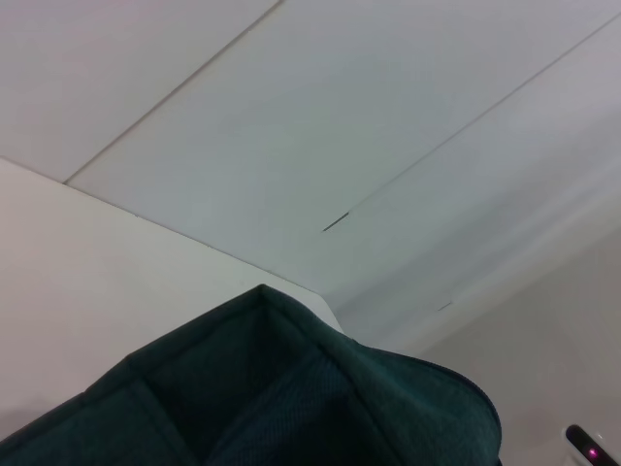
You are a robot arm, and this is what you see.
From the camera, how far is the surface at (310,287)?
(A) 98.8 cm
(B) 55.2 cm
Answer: (A) 98.8 cm
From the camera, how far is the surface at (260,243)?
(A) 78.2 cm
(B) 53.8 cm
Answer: (A) 78.2 cm
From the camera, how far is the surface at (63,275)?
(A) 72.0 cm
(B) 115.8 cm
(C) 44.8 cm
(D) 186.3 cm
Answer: (C) 44.8 cm
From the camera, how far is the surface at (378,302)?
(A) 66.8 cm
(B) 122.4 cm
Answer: (B) 122.4 cm
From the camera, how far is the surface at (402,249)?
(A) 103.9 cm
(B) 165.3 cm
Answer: (A) 103.9 cm
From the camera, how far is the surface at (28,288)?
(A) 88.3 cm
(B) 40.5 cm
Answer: (B) 40.5 cm
